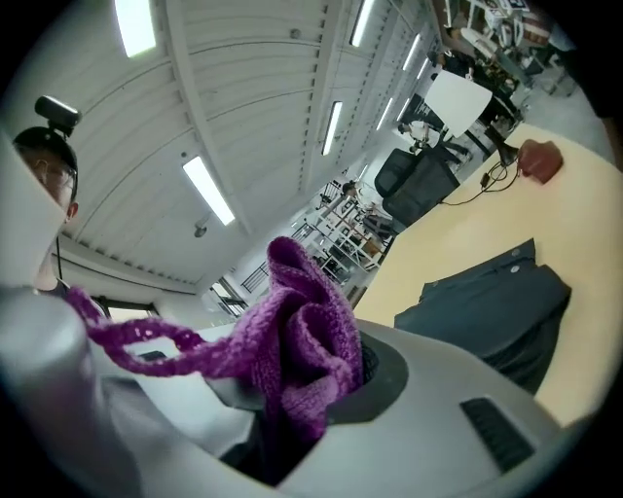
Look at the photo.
Operator: More than 200 centimetres between the camera and the point at (330,236)? True or false?
Robot: True.
Operator: I want to know how far the point at (292,126) is from the camera. No need to be exact. Don't use digits.
Robot: Two hundred nineteen centimetres.
Operator: Pick the nearer of the point at (249,242) and the point at (313,237).
Robot: The point at (249,242).
Operator: Which one is farther, camera-wise: the point at (210,259) or the point at (266,211)?
Robot: The point at (266,211).
